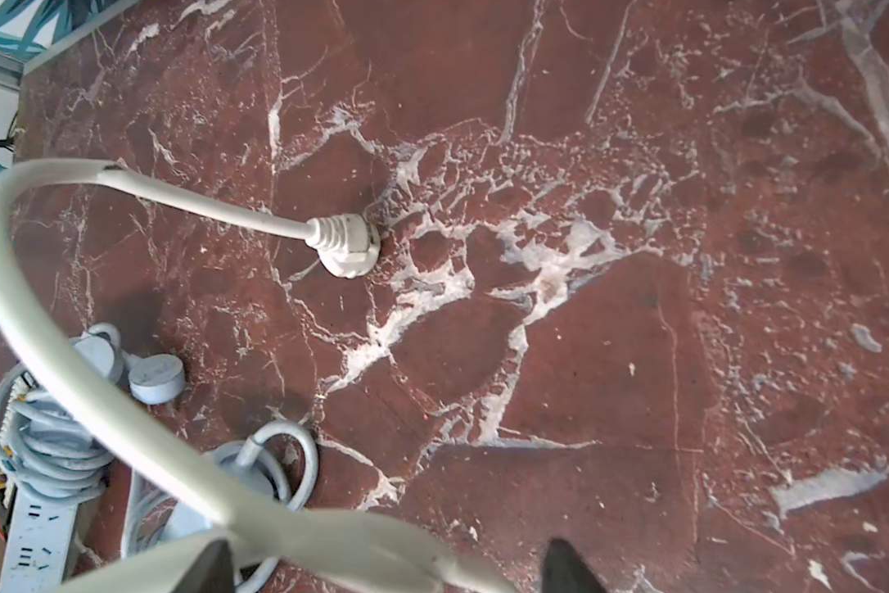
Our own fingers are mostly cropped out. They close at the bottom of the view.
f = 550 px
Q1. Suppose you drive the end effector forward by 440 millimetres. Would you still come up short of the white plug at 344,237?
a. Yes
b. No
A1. b

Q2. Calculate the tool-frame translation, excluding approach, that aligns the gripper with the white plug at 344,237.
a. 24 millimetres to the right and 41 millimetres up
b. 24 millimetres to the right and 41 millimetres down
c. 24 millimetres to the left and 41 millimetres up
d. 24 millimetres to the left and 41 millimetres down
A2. d

